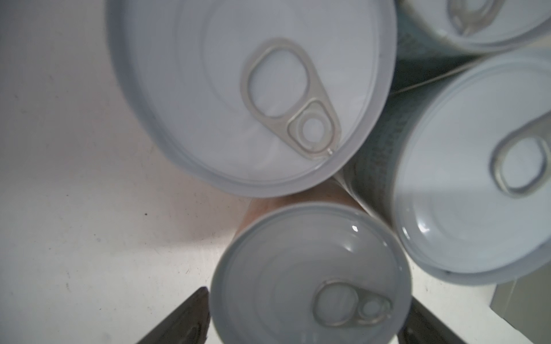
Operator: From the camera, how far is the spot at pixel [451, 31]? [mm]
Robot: Roughly 54 mm.
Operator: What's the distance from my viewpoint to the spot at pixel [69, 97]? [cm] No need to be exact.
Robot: The camera is 11 cm from the spot at pixel [69, 97].
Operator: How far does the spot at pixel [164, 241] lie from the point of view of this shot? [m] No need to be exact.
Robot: Close to 0.13 m.
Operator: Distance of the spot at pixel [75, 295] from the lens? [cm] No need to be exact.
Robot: Close to 13 cm.
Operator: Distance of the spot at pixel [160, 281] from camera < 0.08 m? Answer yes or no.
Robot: no
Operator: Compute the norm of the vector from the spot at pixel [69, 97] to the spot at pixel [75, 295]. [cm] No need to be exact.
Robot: Roughly 12 cm in a straight line.
